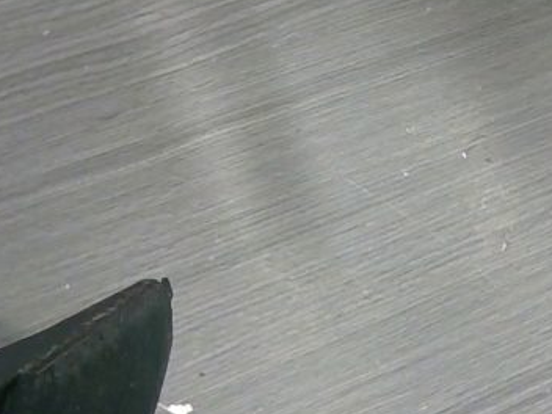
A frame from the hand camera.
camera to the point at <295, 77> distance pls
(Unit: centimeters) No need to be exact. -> Roughly 34 centimeters.
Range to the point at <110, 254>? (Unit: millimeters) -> 339 millimeters, roughly.
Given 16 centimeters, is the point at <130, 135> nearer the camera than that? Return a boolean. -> False
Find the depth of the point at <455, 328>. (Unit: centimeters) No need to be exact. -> Approximately 36 centimeters.
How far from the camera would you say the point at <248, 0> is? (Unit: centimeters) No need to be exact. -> Roughly 33 centimeters.
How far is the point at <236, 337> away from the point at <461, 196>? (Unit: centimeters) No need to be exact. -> Around 14 centimeters.
